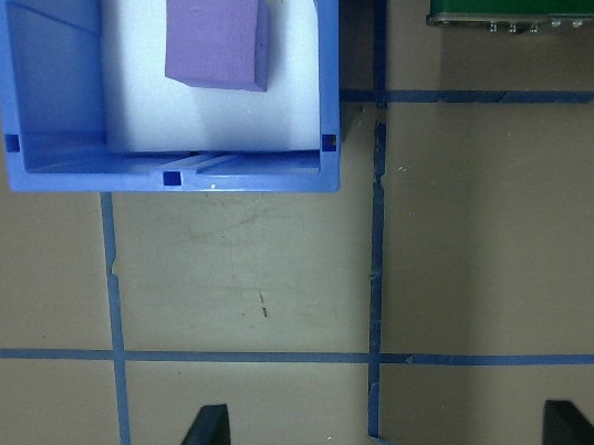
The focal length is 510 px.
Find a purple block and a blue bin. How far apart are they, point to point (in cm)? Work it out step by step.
Purple block: at (218, 25), depth ≈ 35.0 cm
Blue bin: at (45, 14), depth ≈ 33.9 cm
Difference in the image plane ≈ 11.3 cm
Depth difference = 35.0 - 33.9 = 1.1 cm
Total distance = √(difference in the image plane² + depth difference²) = √(11.3² + 1.1²) = 11.4 cm
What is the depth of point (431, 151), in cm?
44.8
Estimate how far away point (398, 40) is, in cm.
43.0
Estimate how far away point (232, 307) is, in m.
0.477
